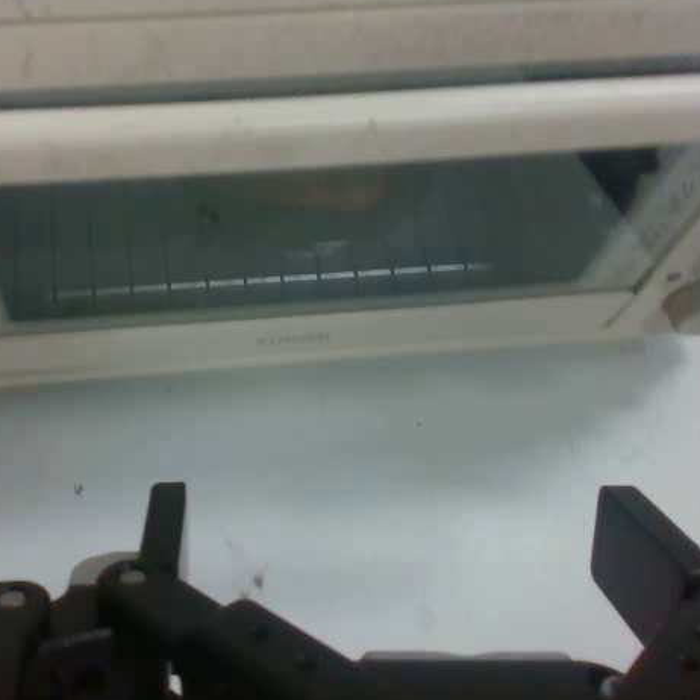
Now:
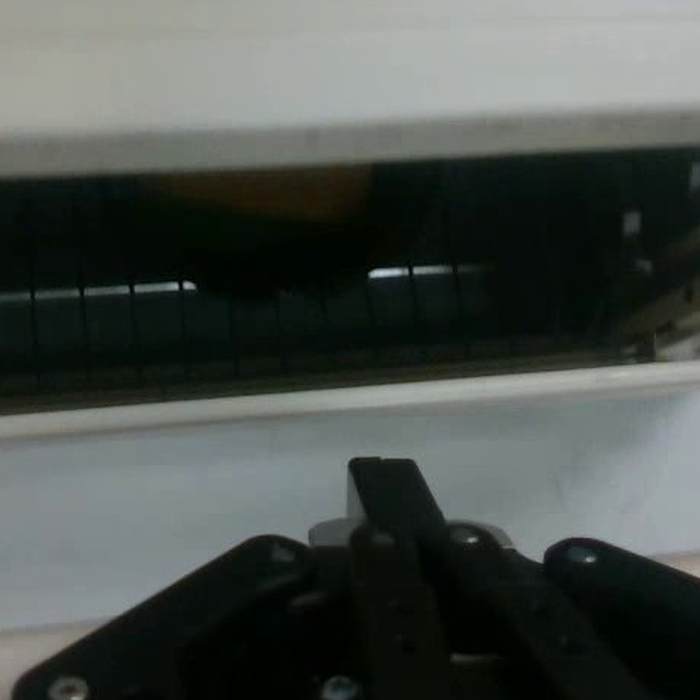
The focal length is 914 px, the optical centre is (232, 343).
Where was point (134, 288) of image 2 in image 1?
[210, 282]
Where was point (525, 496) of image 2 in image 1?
[540, 445]
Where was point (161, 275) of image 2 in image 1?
[231, 271]
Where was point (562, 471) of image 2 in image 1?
[572, 426]
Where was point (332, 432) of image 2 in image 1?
[373, 395]
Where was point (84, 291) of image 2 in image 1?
[171, 285]
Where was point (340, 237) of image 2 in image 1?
[368, 224]
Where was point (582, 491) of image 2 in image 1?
[590, 441]
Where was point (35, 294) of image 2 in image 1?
[134, 287]
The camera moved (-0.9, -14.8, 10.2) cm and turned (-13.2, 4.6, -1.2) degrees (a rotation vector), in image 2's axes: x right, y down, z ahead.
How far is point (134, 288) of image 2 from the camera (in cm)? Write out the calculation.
Match in image 1: (210, 282)
Lens distortion: small
With the camera's turn undone = (210, 282) rotated by (13.2, -4.6, 1.2) degrees = (137, 61)
Shift in y = 61 - 288 = -227 px
Pixels from centre = 61 - 343 = -282 px
Depth = (focal length * move down - pixels from centre * move ahead) / shift = (914 * (-14.8) - (-282) * 10.2) / (-227) = (-13527.2 - (-2876.4)) / (-227) = -10650.8 / (-227) = 46.9 cm
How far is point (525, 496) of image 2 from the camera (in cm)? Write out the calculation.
Match in image 1: (540, 445)
Lens distortion: small
With the camera's turn undone = (540, 445) rotated by (13.2, -4.6, 1.2) degrees = (460, 239)
Shift in y = 239 - 496 = -257 px
Pixels from centre = 239 - 343 = -104 px
Depth = (focal length * move down - pixels from centre * move ahead) / shift = (914 * (-14.8) - (-104) * 10.2) / (-257) = (-13527.2 - (-1060.8)) / (-257) = -12466.4 / (-257) = 48.5 cm
